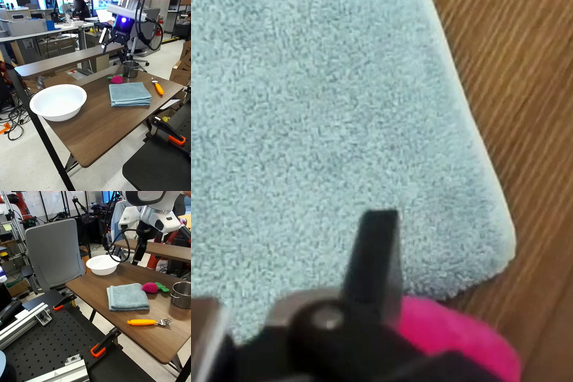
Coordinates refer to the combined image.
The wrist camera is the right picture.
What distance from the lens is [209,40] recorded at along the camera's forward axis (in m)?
0.283

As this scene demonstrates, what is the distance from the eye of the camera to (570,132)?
1.055 feet

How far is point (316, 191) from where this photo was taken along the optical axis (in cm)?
29.1

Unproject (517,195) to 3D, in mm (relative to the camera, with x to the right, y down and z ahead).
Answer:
(57, 2, 321)

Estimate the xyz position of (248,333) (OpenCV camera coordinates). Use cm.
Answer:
(-4.6, 4.9, 28.5)

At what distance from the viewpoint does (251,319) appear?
28.5 cm

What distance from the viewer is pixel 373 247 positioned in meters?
0.139

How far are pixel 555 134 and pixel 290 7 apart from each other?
0.390 ft

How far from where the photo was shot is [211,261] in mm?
285

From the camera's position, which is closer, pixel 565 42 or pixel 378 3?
pixel 378 3

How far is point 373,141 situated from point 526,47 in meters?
0.079

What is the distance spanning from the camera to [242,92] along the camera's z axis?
0.941ft

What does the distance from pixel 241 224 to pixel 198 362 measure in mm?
180

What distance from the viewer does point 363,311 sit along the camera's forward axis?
4.69 inches

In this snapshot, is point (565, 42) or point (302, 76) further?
point (565, 42)

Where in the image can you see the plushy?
[460,336]

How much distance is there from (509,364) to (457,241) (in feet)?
0.183
